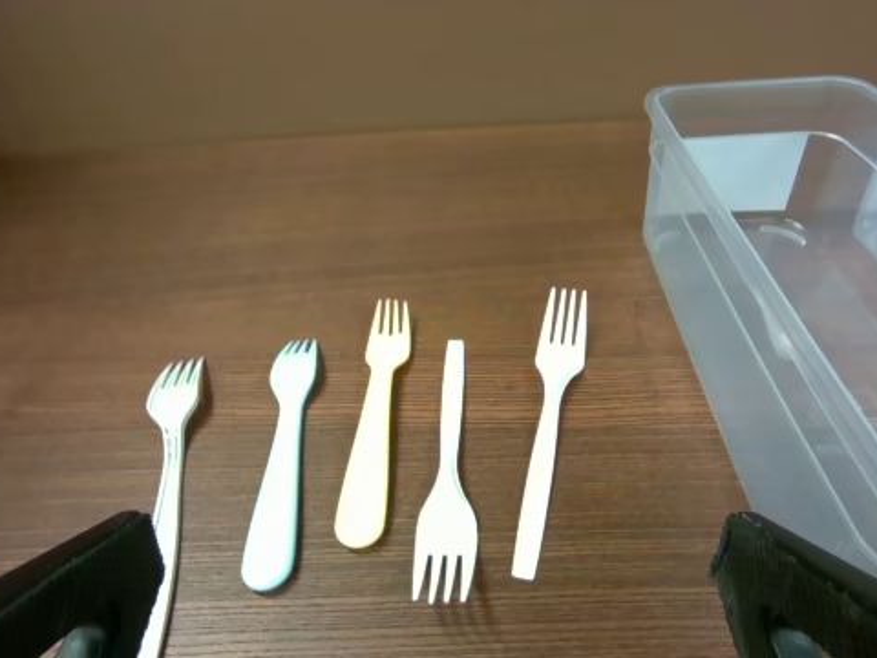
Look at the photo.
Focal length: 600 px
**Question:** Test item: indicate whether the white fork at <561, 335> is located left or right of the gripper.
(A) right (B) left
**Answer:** (A) right

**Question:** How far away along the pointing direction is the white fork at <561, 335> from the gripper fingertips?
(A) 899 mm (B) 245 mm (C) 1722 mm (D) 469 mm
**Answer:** (B) 245 mm

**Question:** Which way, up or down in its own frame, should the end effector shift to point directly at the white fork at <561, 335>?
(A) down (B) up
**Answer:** (A) down

